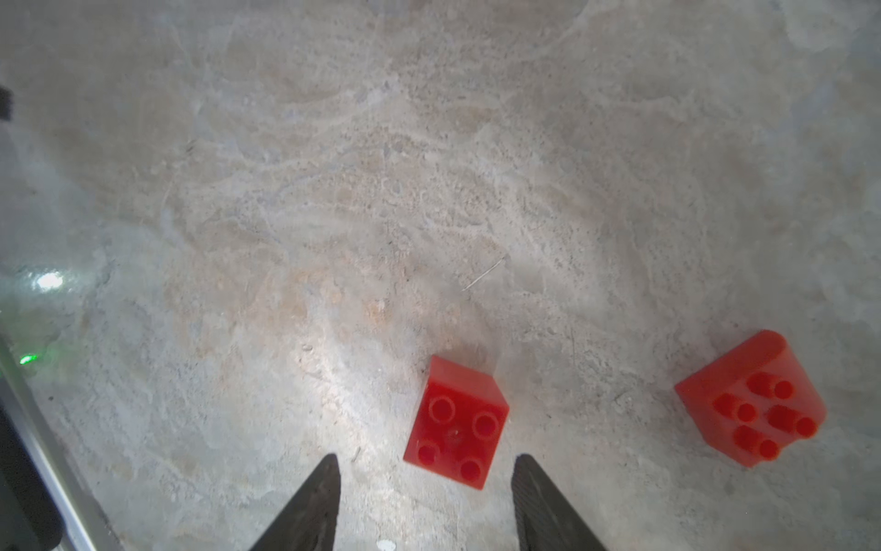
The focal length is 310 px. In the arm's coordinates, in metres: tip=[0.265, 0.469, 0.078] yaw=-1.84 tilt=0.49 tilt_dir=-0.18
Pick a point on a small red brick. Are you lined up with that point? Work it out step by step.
Small red brick: pixel (454, 421)
Spot straight below the gripper: (432, 435)
Error right in the image ~ 0.009 m
Error up in the image ~ 0.005 m
Image right, in the arm's axes = (cos(yaw), sin(yaw)) = (cos(-1.84), sin(-1.84)) = (-0.266, -0.964)
Image up, in the arm's axes = (-sin(yaw), cos(yaw)) = (0.964, -0.266)
Move = error right * image right + error up * image up = 0.009 * (-0.266, -0.964) + 0.005 * (0.964, -0.266) = (0.002, -0.010) m
New position = tip + move = (0.265, 0.469) + (0.002, -0.010) = (0.267, 0.459) m
Length of the move = sqrt(0.002**2 + (-0.010)**2) = 0.010 m
Lined up (within 0.02 m)? 0.010 < 0.02, so yes
